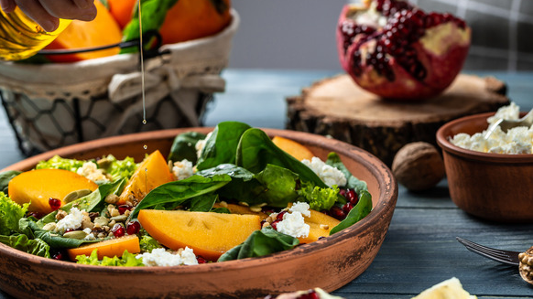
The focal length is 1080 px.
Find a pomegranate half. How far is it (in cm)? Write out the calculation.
Location: (400, 47)
Edges: (337, 29), (462, 64)
Size in pixels = √((462 − 337)² + (64 − 29)²) = 130 px
Actual size ≈ 9.0 cm
Depth = focal length × actual size / size in pixels = 1080 × 9.0 / 130 = 74.8 cm
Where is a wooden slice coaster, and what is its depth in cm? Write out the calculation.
Location: (387, 116)
Edges: (288, 120), (508, 101)
Size in pixels = √((508 − 288)² + (120 − 101)²) = 221 px
Actual size ≈ 15.3 cm
Depth = focal length × actual size / size in pixels = 1080 × 15.3 / 221 = 74.8 cm
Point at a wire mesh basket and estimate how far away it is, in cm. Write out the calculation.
Location: (112, 92)
Edges: (5, 111), (227, 63)
Size in pixels = √((227 − 5)² + (111 − 63)²) = 227 px
Actual size ≈ 15.1 cm
Depth = focal length × actual size / size in pixels = 1080 × 15.1 / 227 = 71.8 cm
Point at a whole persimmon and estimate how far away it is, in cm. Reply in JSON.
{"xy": [191, 1], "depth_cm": 72.8}
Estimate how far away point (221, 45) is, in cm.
73.3
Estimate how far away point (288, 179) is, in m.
0.58
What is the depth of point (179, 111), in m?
0.74
